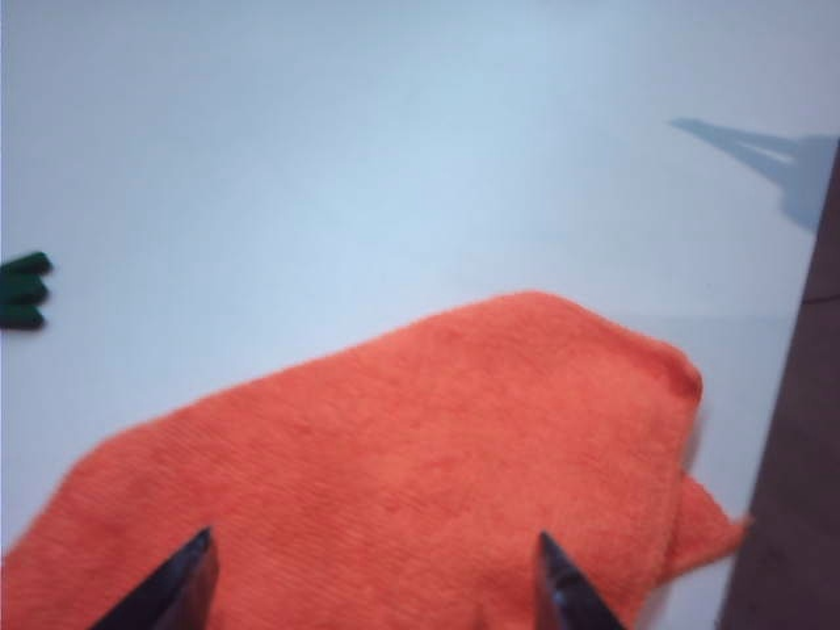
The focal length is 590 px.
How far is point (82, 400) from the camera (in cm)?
18.3
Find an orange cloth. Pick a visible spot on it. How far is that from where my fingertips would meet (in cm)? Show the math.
Where the fingertips would meet: at (372, 555), depth ≈ 9.5 cm
Orange cloth: at (377, 484), depth ≈ 15.3 cm
Ahead = object depth - fingertip depth = 15.3 - 9.5 = 5.8 cm
Right of the fingertips ≈ -0.5 cm
Down from the fingertips ≈ 0.5 cm
Straight-line distance = √(ahead² + right² + down²) = √(5.8² + (-0.5)² + 0.5²) = 5.8 cm
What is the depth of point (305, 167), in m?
0.26
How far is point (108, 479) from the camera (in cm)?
14.9
